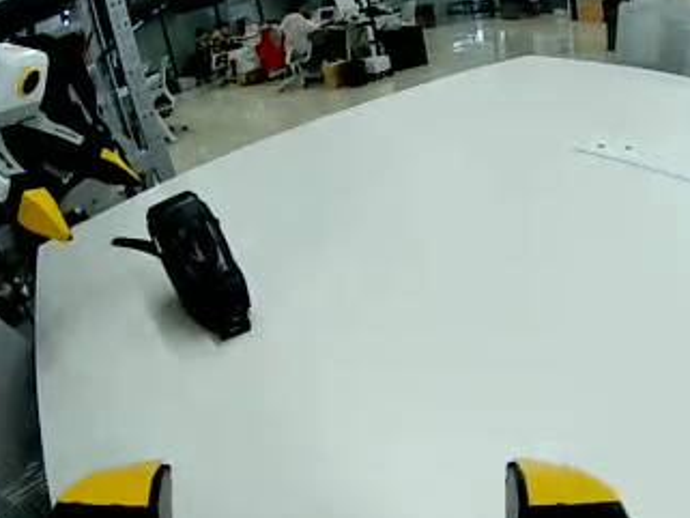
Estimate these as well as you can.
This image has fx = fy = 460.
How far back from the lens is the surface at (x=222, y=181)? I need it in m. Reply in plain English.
The camera sees the surface at (x=222, y=181) at a depth of 0.581 m.
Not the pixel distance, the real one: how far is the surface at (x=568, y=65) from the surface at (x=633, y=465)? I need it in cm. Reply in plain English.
From the surface at (x=568, y=65) to the surface at (x=633, y=465) it is 97.1 cm.
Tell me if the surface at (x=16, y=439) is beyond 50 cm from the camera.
Nope.
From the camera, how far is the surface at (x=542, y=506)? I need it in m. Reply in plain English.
The surface at (x=542, y=506) has a depth from the camera of 0.076 m.
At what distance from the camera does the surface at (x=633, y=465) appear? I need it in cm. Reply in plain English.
Relative to the camera, the surface at (x=633, y=465) sits at a depth of 16.2 cm.
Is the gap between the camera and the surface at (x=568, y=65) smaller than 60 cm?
Nope.
